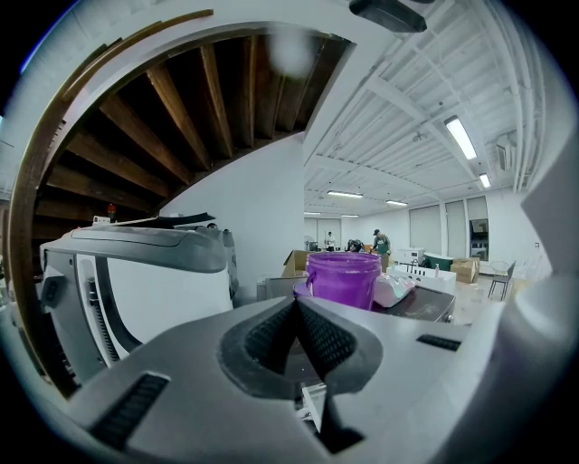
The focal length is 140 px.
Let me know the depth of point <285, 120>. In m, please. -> around 1.335 metres
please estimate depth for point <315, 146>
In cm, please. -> around 180.0 centimetres
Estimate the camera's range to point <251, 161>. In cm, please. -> around 148.3 centimetres
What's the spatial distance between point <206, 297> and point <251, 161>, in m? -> around 1.576 metres
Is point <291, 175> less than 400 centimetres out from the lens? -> yep
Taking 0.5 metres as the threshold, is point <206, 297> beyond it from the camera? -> nope
